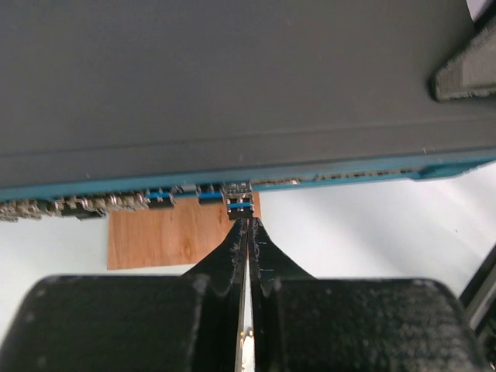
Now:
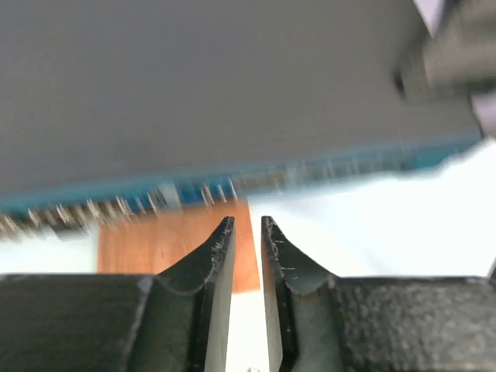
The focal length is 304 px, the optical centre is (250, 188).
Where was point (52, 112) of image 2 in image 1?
[74, 99]
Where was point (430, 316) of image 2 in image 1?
on the gripper
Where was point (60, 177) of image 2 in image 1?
[83, 169]
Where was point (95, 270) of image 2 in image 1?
[107, 228]
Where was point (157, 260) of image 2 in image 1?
[166, 223]
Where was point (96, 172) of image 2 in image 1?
[119, 166]
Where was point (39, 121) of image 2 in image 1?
[61, 107]
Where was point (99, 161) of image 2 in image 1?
[122, 155]
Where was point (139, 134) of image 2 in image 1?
[161, 129]
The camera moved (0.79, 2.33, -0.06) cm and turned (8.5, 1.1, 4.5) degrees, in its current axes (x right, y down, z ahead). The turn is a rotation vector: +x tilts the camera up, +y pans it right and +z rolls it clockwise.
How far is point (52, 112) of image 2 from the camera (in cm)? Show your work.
In image 1: (74, 99)
Lens distortion: small
With the camera's turn undone = (74, 99) rotated by (-8.5, -1.1, -4.5) degrees = (67, 159)
Disparity in y = 159 − 112 = 47 px
Pixels from centre = 159 − 188 = -29 px
Depth = (focal length × move down − pixels from centre × move ahead) ÷ disparity = (304 × 2.33 − (-29) × (-0.06)) ÷ 47 = (708.32 − 1.74) ÷ 47 = 706.58 ÷ 47 = 15.0 cm
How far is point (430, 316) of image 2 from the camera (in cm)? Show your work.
In image 1: it moves with the camera, so can't triangulate
Depth by eye ≈ 3.1 cm
